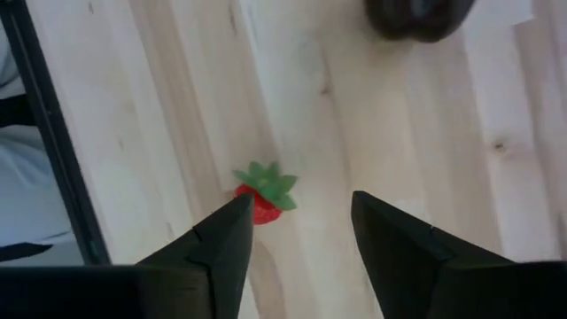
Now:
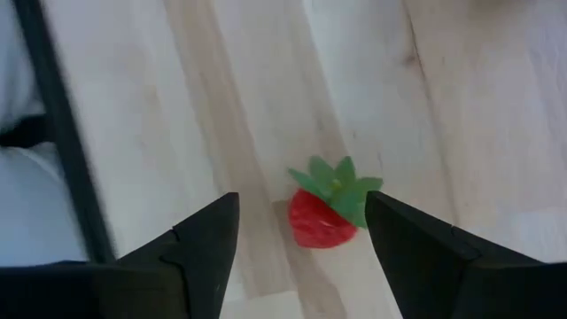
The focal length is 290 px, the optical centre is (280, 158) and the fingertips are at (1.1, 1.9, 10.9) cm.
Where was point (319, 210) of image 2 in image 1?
[255, 197]
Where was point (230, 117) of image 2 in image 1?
[193, 126]
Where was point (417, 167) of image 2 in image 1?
[326, 169]
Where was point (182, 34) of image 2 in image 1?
[155, 61]
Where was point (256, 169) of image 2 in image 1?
[212, 166]
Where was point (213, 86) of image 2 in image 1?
[179, 103]
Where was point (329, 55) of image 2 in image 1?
[268, 84]
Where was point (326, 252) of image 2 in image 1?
[260, 228]
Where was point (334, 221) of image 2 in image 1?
[264, 206]
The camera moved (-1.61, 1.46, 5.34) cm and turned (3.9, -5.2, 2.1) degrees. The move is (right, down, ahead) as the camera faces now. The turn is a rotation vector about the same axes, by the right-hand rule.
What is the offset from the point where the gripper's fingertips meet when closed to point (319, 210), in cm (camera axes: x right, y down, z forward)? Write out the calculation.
In image 1: (255, 197)
Lens distortion: small
With the camera's turn undone = (255, 197) rotated by (-3.9, 5.2, -2.1) degrees = (283, 218)
Parallax in x = 283 - 319 = -36 px
Pixels from centre = 283 - 280 = 3 px
Depth = (focal length * move right - pixels from centre * move ahead) / parallax = (290 * (-1.61) - 3 * 5.34) / (-36) = (-466.9 - 16.02) / (-36) = -482.92 / (-36) = 13.4 cm
Right of the camera = (x - centre x) * depth / focal length = (319 - 280) * 13.4 / 290 = 1.8 cm
Down from the camera = (y - centre y) * depth / focal length = (210 - 158) * 13.4 / 290 = 2.4 cm
From the fingertips = (right, down, depth) - fingertips = (1.8, 2.4, 13.4) - (1.1, 1.9, 10.9) = (0.7, 0.5, 2.5) cm
Would the fingertips close on that exact spot? no
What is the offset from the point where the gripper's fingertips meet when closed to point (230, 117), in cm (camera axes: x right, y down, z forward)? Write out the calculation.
In image 1: (193, 126)
Lens distortion: small
With the camera's turn undone = (193, 126) rotated by (-3.9, 5.2, -2.1) degrees = (221, 149)
Parallax in y = 149 - 117 = 32 px
Pixels from centre = 149 - 158 = -9 px
Depth = (focal length * move down - pixels from centre * move ahead) / parallax = (290 * 1.46 - (-9) * 5.34) / 32 = (423.4 - (-48.06)) / 32 = 471.46 / 32 = 14.7 cm
Right of the camera = (x - centre x) * depth / focal length = (230 - 280) * 14.7 / 290 = -2.5 cm
Down from the camera = (y - centre y) * depth / focal length = (117 - 158) * 14.7 / 290 = -2.1 cm
From the fingertips = (right, down, depth) - fingertips = (-2.5, -2.1, 14.7) - (1.1, 1.9, 10.9) = (-3.6, -4.0, 3.8) cm
Would the fingertips close on that exact spot? no
